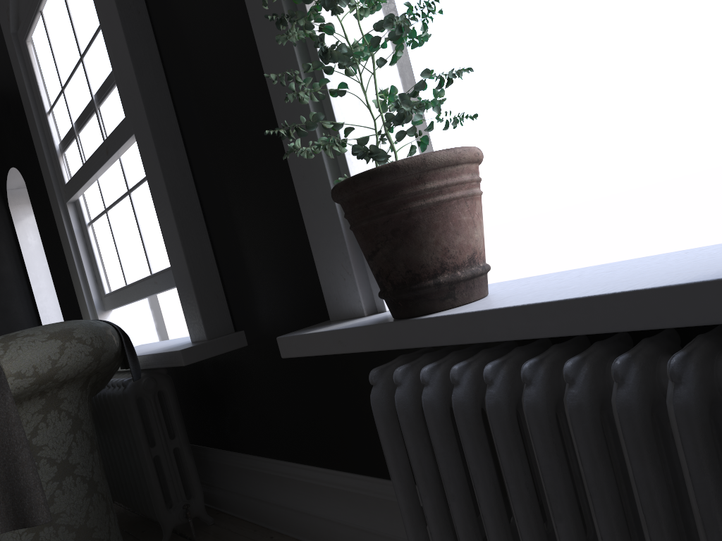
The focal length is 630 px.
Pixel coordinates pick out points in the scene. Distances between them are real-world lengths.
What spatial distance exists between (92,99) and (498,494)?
292 centimetres

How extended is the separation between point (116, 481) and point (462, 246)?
2816 mm

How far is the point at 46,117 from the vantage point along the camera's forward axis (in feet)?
12.6

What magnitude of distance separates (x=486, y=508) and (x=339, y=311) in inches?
31.8

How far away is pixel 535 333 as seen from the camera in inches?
45.4

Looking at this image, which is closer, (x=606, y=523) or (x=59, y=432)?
(x=606, y=523)

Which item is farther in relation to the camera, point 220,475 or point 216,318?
point 220,475

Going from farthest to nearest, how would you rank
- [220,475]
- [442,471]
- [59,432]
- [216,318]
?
[220,475], [216,318], [59,432], [442,471]

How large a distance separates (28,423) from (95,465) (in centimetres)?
39

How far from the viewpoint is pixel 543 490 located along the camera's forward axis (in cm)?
122

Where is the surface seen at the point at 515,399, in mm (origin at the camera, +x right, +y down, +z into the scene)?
(289, 218, 1171)

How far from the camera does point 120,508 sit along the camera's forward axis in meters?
3.79

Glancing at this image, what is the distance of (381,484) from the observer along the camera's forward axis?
2150mm

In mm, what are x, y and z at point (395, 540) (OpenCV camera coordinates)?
(118, 873, 2115)

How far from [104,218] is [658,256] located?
125 inches

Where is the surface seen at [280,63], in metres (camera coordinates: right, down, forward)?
(-0.23, -0.64, 1.83)

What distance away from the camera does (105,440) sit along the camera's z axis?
11.2 feet

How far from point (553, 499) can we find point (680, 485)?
0.20m

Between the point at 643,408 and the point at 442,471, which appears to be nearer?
the point at 643,408

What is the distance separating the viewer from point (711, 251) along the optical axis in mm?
1201

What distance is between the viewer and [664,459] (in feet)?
3.31

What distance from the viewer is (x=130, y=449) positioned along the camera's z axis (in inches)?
121

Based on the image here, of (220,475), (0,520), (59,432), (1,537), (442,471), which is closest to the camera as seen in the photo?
(442,471)
